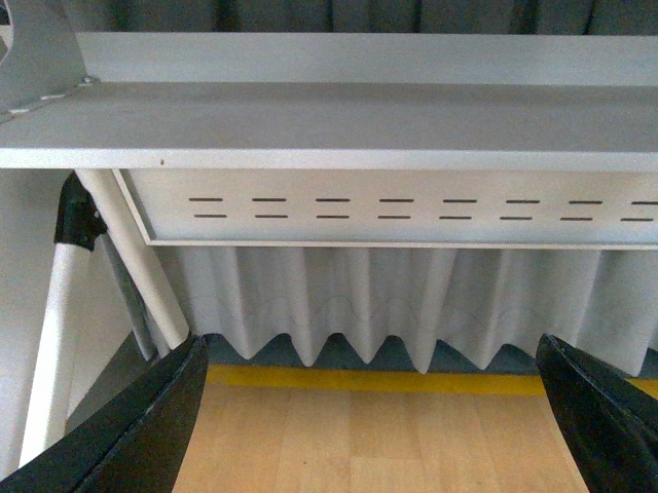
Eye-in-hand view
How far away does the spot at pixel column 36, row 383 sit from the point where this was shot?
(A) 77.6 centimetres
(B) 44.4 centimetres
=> (B)
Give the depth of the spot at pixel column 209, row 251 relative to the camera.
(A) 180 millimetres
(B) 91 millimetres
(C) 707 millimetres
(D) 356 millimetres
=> (C)
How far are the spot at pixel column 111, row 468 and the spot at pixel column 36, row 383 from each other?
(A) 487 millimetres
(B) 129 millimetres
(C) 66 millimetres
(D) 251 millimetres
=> (A)
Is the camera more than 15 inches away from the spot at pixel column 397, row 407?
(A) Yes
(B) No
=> (A)
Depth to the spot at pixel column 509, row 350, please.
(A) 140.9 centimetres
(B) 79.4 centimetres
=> (B)
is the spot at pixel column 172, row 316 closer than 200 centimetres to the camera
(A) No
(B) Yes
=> (B)
